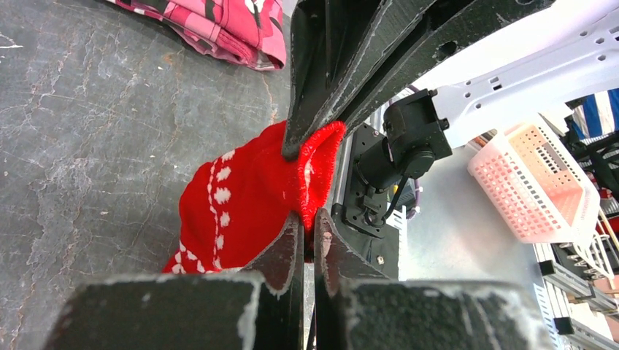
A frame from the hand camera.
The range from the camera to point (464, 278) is 50.3 cm.
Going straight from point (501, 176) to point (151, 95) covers 61.2 cm.
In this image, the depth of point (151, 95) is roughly 35.3 cm.
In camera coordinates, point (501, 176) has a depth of 61.1 cm.
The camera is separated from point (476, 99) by 34.4 cm.
